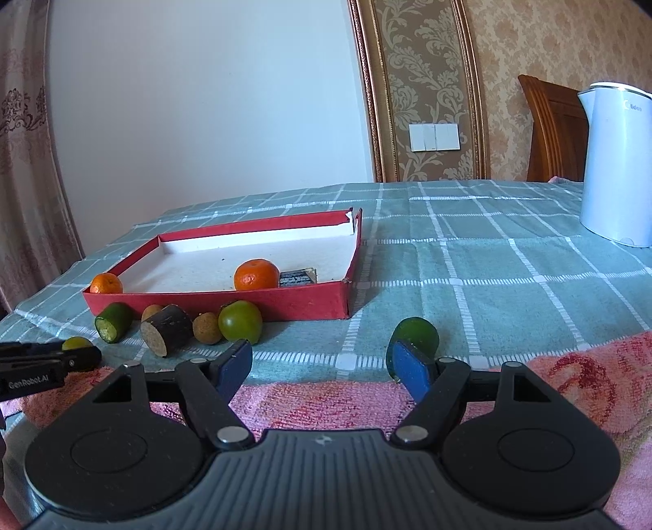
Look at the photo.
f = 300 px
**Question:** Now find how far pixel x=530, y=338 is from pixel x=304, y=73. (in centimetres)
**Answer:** It's about 96.5 cm.

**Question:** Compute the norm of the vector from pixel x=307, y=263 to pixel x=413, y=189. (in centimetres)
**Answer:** ~37.4 cm

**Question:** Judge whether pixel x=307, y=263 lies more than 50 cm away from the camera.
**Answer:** No.

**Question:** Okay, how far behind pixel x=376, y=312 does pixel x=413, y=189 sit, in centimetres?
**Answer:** Just about 36.3 cm.

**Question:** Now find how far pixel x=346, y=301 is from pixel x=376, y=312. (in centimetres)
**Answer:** Approximately 2.8 cm.

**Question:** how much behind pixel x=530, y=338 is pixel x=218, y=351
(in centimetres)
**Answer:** I'd say 4.5 cm.

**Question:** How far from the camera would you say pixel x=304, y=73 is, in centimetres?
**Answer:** It's about 82.9 cm away.

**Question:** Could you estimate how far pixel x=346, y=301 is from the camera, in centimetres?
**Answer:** About 23.5 cm from the camera.

